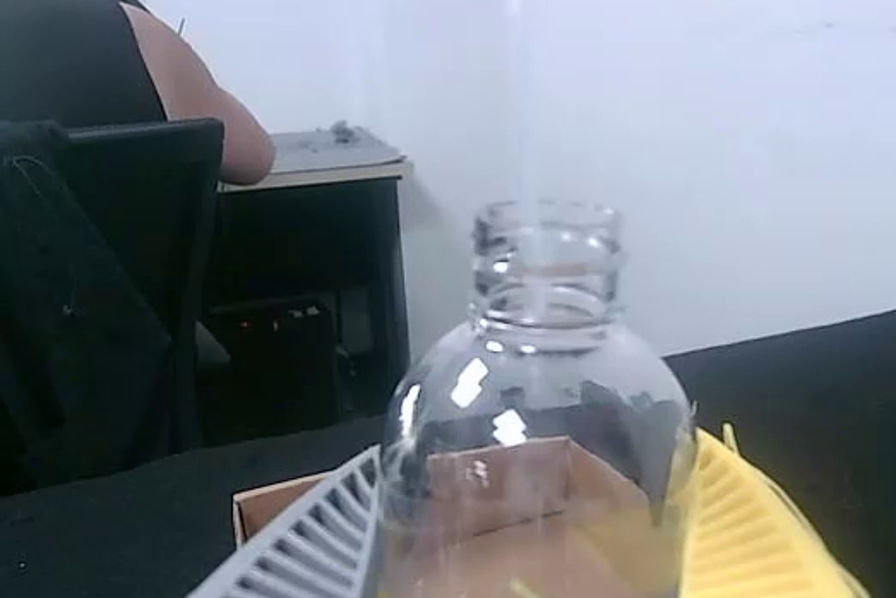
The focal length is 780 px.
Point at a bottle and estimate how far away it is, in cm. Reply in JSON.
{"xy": [538, 453], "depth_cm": 9.2}
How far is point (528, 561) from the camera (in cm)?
9.3
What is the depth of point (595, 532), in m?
0.094
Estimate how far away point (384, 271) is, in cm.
178.6
